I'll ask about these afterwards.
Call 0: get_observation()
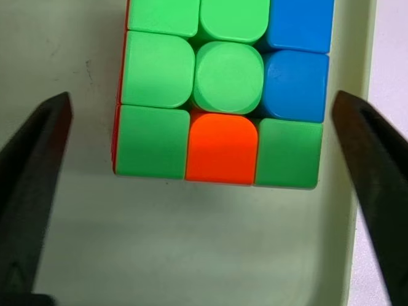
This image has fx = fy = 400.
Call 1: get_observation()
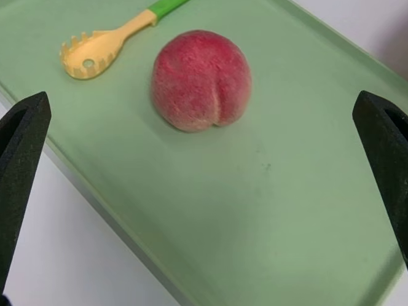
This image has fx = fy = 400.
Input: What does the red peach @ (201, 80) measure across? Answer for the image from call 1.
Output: About 7.0 centimeters.
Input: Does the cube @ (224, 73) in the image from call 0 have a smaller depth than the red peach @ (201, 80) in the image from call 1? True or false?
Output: True.
